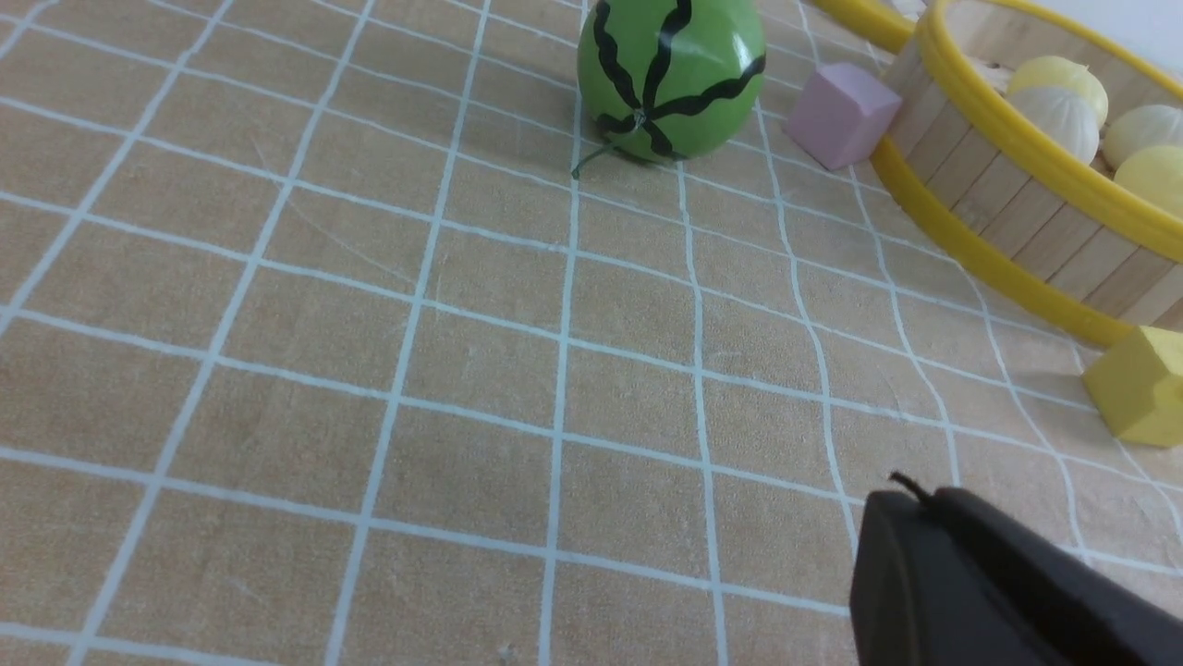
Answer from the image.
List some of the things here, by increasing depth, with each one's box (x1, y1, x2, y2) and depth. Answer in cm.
green toy watermelon: [578, 0, 766, 163], 31.0 cm
yellow block: [1083, 327, 1183, 448], 34.4 cm
round wooden basket: [872, 0, 1183, 346], 37.1 cm
purple block: [785, 63, 902, 170], 39.7 cm
white egg: [1006, 86, 1100, 164], 40.5 cm
pale yellow ball: [1006, 56, 1109, 129], 45.8 cm

